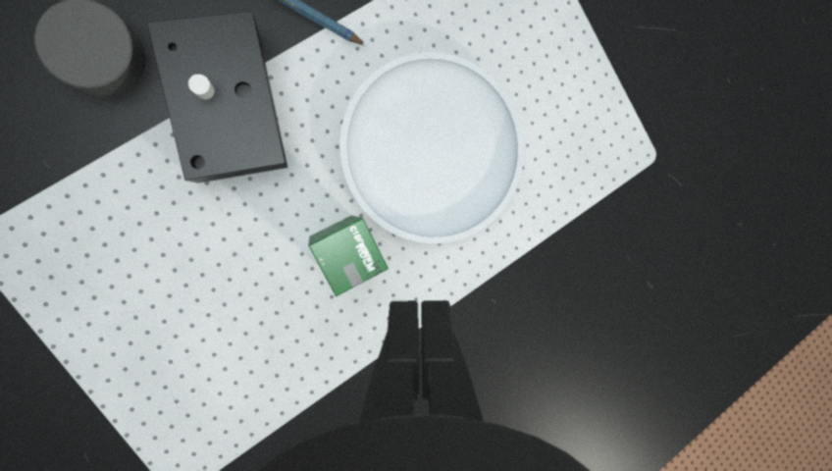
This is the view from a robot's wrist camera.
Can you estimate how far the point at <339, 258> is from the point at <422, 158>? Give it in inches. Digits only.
5.3

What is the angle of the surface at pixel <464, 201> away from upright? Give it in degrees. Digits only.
90

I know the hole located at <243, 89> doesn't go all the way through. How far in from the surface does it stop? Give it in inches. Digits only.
0.3

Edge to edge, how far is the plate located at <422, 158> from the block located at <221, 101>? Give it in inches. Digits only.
1.6

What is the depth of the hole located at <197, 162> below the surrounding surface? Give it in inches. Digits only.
0.5

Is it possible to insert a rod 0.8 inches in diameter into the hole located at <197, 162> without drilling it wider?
no

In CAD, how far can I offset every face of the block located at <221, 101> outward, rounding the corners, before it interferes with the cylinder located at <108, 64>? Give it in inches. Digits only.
0.6

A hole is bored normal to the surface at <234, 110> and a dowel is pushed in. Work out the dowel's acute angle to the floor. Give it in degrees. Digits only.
90

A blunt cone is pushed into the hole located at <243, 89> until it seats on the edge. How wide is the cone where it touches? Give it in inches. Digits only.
0.4

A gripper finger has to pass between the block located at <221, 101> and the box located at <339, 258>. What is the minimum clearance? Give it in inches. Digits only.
2.1

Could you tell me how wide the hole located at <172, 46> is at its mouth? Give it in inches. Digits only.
0.2

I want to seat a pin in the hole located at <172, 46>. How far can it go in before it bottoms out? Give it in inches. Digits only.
0.3

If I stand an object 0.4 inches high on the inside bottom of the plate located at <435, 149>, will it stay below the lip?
yes

